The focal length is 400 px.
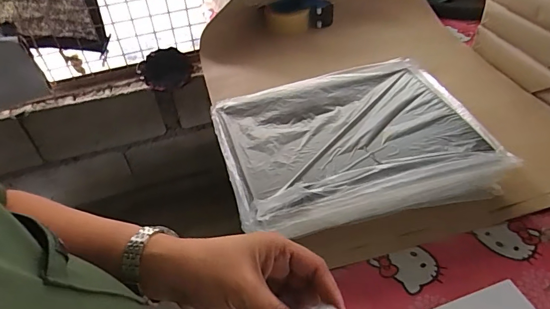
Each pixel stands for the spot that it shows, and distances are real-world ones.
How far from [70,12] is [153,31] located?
233 mm

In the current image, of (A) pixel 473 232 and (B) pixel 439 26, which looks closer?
(A) pixel 473 232

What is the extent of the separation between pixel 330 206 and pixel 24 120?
108.1cm

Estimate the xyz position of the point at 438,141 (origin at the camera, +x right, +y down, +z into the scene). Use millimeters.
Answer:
(254, -20, 615)

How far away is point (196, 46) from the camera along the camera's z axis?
51.46 inches

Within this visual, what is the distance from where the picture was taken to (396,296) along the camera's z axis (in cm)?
50.2

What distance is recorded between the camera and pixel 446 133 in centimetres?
62.5

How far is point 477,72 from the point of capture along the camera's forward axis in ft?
2.805

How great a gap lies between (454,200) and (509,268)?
12.1 cm

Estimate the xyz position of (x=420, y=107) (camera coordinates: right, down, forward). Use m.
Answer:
(0.252, -0.080, 0.681)

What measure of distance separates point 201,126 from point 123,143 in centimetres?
27.2

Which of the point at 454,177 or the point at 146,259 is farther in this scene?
the point at 454,177

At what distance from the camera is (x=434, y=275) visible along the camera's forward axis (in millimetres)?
521

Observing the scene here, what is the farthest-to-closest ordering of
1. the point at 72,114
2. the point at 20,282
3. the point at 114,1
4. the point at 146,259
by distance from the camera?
the point at 72,114 → the point at 114,1 → the point at 146,259 → the point at 20,282

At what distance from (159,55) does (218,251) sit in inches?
42.93

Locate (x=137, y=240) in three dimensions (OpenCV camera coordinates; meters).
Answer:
(-0.110, 0.069, 0.317)

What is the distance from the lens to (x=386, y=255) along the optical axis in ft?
1.787

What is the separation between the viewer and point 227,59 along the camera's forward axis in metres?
0.927

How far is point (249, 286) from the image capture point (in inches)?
11.04

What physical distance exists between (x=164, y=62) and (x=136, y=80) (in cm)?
10.7

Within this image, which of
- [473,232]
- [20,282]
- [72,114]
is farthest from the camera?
[72,114]

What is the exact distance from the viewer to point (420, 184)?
0.552 metres

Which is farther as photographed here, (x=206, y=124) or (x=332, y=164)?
(x=206, y=124)
